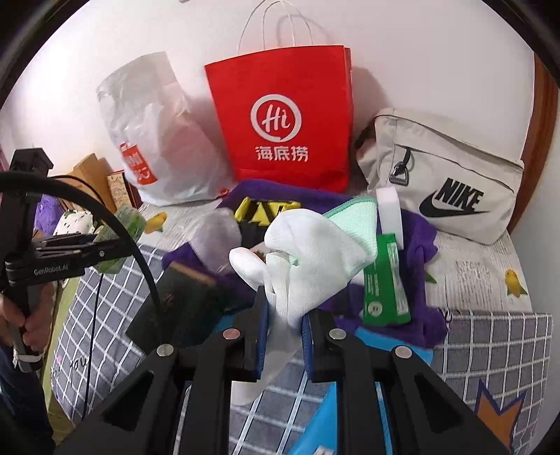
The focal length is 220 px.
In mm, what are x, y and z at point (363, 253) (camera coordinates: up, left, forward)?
(-7, -36, 94)

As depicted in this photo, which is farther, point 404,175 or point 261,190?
point 261,190

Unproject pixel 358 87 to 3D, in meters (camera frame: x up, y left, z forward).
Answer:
(0.297, -0.147, 0.331)

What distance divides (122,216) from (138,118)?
23.5cm

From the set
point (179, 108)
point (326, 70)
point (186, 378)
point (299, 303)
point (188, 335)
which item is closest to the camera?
point (186, 378)

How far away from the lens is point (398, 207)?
24.5cm

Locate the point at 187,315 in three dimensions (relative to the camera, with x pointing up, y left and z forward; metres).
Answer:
(-0.084, 0.105, 0.206)

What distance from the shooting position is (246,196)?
1.293ft

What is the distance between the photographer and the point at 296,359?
218 millimetres

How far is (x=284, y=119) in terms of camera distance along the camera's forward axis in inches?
11.99

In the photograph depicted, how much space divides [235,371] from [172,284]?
0.204m

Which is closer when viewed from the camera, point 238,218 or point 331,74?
point 331,74

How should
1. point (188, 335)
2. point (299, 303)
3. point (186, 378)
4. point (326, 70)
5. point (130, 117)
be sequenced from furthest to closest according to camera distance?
point (130, 117), point (326, 70), point (188, 335), point (299, 303), point (186, 378)

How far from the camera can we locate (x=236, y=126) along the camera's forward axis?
339 millimetres

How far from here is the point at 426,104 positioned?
30.5 cm

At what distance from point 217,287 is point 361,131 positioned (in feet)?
1.315

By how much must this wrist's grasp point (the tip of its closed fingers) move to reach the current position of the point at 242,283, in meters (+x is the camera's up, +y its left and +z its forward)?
(-0.019, 0.052, 0.128)

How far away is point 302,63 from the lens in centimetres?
23.0

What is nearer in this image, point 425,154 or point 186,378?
point 186,378

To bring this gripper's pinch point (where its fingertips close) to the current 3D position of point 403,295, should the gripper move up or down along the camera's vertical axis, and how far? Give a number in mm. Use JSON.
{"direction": "down", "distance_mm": 29}

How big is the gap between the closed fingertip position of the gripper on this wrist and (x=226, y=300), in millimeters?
154

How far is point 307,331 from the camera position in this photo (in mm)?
85

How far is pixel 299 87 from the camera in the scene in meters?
0.259

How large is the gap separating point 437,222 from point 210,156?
44.1cm

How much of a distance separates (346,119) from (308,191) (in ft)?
0.457

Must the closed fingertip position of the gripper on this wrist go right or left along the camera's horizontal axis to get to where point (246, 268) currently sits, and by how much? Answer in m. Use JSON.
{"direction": "left", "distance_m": 0.025}

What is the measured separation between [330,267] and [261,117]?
1.006 feet
